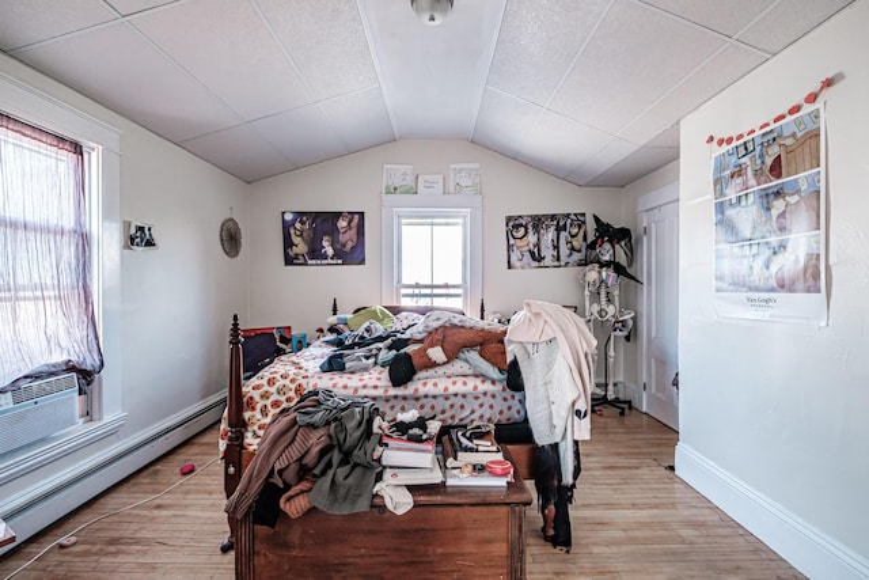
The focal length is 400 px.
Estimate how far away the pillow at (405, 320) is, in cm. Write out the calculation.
Opposite edges: (392, 328), (421, 315)
Physical span ≈ 28.3 cm
Apparent span = sqrt((421 - 392)^2 + (328 - 315)^2) = 32 px
Depth = focal length * physical span / apparent span = 400 * 28.3 / 32 = 353.8 cm
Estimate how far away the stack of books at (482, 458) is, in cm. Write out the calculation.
Opposite edges: (443, 465), (512, 465)
Physical span ≈ 26.6 cm
Apparent span = 512 - 443 = 69 px
Depth = focal length * physical span / apparent span = 400 * 26.6 / 69 = 154.2 cm
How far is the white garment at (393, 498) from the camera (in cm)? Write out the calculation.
Opposite edges: (381, 481), (407, 512)
Physical span ≈ 13.9 cm
Apparent span = sqrt((407 - 381)^2 + (512 - 481)^2) = 40 px
Depth = focal length * physical span / apparent span = 400 * 13.9 / 40 = 139.0 cm
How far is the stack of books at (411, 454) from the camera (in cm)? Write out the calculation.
Opposite edges: (427, 421), (427, 485)
Physical span ≈ 23.5 cm
Apparent span = 485 - 421 = 64 px
Depth = focal length * physical span / apparent span = 400 * 23.5 / 64 = 146.9 cm
